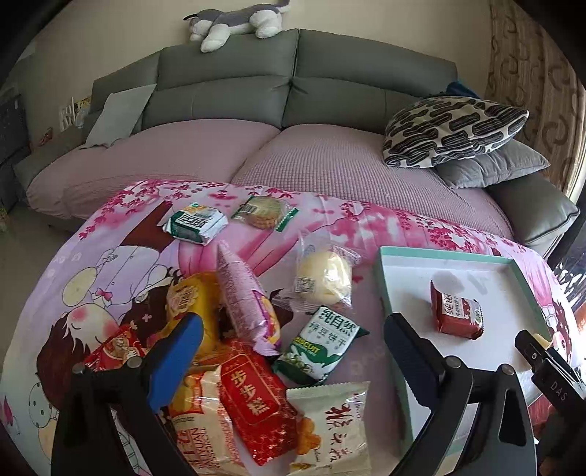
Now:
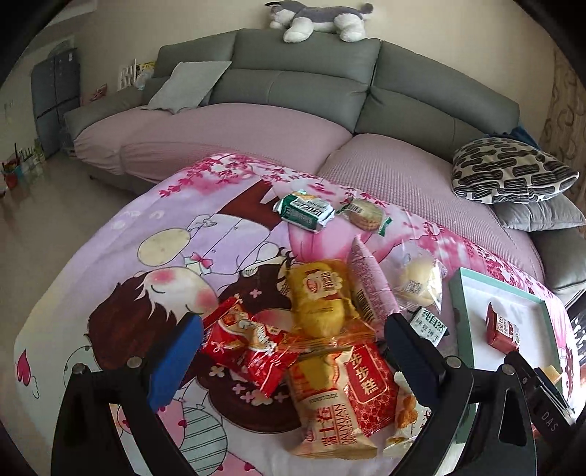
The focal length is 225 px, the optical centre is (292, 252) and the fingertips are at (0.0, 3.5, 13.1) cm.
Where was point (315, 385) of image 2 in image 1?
[176, 407]
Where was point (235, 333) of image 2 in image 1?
[117, 358]
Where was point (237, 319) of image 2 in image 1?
[114, 346]
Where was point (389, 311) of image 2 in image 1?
[250, 323]
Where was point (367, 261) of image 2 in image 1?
[230, 268]
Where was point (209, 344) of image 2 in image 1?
[98, 370]
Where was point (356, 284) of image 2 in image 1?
[222, 295]
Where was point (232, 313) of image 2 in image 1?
[112, 340]
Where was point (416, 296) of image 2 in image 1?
[312, 294]
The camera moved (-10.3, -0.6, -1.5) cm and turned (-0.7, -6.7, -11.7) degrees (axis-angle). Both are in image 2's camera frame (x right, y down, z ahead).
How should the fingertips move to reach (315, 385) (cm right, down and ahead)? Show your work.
In image 1: (176, 407)
Lens distortion: too large to triangulate
Depth ≈ 13.8 cm
Right of the camera ≈ 1.7 cm
Down from the camera ≈ 9.4 cm
Offset = (right, down, depth) - fingertips = (1.7, 9.4, 13.8) - (0.0, 3.5, 13.1) = (1.7, 5.9, 0.7) cm
Would closing now pinch that exact spot? no
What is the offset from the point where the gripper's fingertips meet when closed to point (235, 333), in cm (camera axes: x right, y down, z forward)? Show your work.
In image 1: (117, 358)
Lens distortion: too large to triangulate
Depth ≈ 16.3 cm
Right of the camera ≈ -4.4 cm
Down from the camera ≈ 6.3 cm
Offset = (right, down, depth) - fingertips = (-4.4, 6.3, 16.3) - (0.0, 3.5, 13.1) = (-4.4, 2.8, 3.2) cm
Would closing now pinch that exact spot? no
